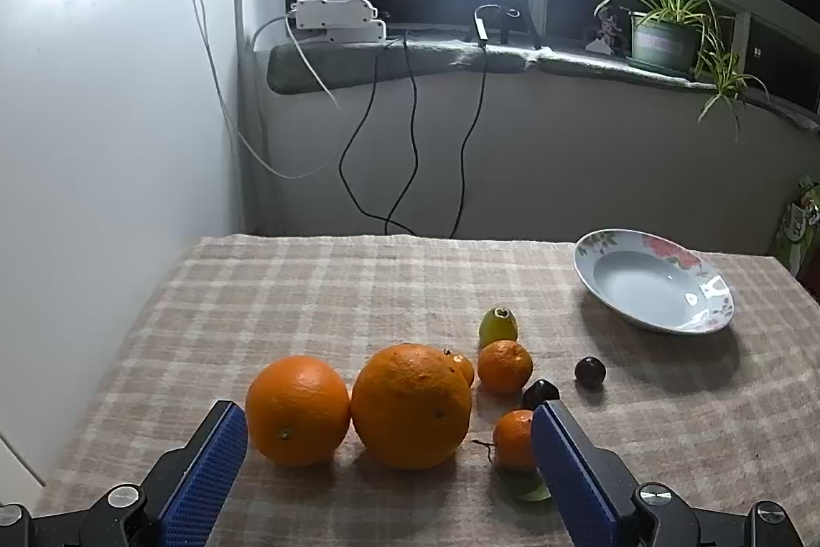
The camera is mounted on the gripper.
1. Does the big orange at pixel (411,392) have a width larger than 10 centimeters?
No.
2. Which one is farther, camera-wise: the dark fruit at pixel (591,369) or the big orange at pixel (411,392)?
The dark fruit.
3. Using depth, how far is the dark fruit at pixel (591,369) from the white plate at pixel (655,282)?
18.2 centimeters.
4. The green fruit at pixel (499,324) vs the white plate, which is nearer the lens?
The green fruit.
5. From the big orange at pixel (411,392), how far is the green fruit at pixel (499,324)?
12.9 centimeters.
